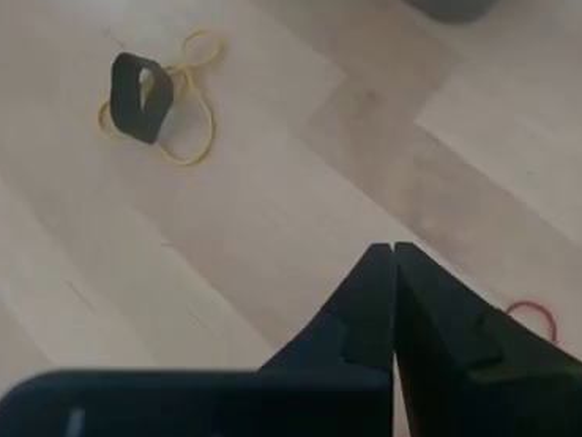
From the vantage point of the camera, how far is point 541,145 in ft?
0.84

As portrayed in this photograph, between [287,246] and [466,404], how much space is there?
22.1cm

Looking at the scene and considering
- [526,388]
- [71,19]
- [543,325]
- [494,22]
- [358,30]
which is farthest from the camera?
[71,19]

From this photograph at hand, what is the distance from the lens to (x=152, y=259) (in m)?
0.30

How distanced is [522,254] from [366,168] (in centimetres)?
9.3

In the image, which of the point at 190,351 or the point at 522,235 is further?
the point at 190,351

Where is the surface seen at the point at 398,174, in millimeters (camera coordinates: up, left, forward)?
(24, -58, 273)

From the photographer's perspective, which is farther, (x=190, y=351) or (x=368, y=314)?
(x=190, y=351)

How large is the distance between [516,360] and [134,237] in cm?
27.3

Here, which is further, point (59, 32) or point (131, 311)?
point (59, 32)

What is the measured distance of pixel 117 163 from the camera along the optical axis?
0.32 m

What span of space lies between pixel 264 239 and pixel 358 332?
0.22 metres

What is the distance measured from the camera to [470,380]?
0.193 ft

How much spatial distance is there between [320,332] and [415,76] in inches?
9.57

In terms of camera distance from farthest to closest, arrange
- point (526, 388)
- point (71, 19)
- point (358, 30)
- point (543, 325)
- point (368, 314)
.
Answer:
point (71, 19) → point (358, 30) → point (543, 325) → point (368, 314) → point (526, 388)

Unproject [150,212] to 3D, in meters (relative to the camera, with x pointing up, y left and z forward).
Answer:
(0.004, 0.081, 0.308)

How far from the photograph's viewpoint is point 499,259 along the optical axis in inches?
9.85

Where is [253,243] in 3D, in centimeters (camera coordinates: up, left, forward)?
(-1.4, 2.0, 28.7)

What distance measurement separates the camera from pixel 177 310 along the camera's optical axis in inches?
11.43

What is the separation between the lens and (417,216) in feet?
0.87

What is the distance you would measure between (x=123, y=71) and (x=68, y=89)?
0.190ft

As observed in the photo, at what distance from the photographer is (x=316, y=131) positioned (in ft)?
0.95

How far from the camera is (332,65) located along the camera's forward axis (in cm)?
29.7
